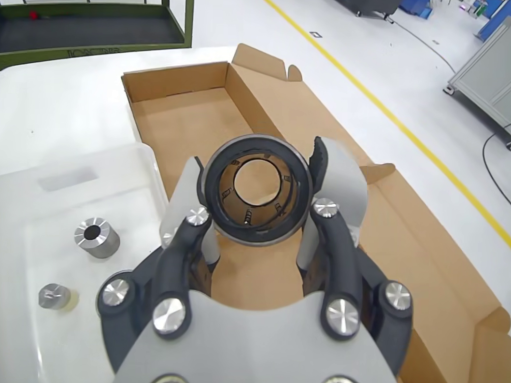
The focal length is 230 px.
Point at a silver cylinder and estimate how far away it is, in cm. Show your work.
Location: (94, 235)
Edges: (81, 222), (113, 253)
Size in pixels = √((113 − 81)² + (253 − 222)²) = 45 px
Real size ≈ 5.7 cm
Distance = focal length × real size / size in pixels = 230 × 5.7 / 45 = 29.1 cm
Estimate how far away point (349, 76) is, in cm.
202.6
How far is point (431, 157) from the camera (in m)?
1.66
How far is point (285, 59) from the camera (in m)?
1.89
